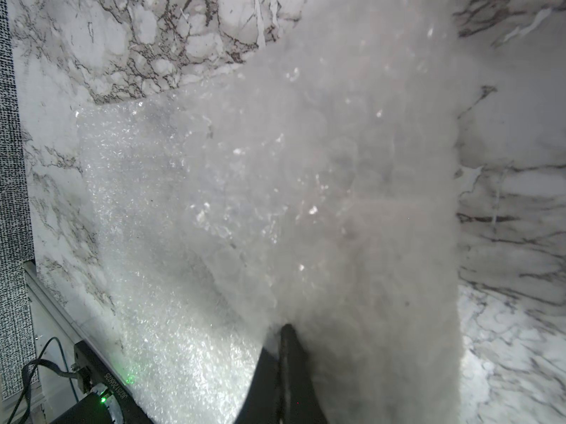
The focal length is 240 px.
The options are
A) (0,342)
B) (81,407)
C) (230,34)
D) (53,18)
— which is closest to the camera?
(230,34)

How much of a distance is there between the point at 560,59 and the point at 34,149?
0.49 meters

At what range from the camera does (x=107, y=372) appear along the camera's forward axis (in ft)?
1.03

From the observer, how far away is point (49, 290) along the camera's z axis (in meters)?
0.38

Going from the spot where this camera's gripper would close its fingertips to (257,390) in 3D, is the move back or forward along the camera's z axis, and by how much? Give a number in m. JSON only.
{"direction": "back", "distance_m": 0.032}

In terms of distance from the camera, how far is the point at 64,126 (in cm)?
26.5

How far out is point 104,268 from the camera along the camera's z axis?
0.27 m

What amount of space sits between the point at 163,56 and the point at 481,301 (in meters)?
0.23

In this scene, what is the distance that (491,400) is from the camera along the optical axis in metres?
0.11

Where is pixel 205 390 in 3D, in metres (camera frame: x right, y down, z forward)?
(-0.069, 0.146, 0.212)

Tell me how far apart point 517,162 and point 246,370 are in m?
0.20

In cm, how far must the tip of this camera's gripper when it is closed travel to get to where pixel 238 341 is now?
10.0

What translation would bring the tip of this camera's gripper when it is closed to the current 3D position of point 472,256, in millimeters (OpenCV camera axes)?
(81, -31, 6)

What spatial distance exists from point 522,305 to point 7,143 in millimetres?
600

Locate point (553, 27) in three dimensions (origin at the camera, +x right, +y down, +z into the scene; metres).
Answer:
(0.093, -0.060, 0.081)

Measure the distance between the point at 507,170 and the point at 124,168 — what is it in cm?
26.7

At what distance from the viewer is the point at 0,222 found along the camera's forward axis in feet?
1.30

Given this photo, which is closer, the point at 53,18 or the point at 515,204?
the point at 515,204

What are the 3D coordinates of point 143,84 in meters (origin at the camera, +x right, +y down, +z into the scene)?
(-0.111, -0.095, 0.187)

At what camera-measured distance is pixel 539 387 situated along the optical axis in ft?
0.33

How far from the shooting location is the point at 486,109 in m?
0.09

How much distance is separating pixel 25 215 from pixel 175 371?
0.42 m

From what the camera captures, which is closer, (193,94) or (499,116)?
(499,116)

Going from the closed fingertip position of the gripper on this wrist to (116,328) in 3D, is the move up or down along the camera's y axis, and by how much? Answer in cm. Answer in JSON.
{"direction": "down", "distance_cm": 8.0}

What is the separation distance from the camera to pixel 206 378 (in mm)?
208

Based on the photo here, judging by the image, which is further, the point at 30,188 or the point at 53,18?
the point at 30,188

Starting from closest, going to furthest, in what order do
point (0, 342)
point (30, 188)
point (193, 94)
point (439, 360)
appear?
point (439, 360) → point (193, 94) → point (30, 188) → point (0, 342)
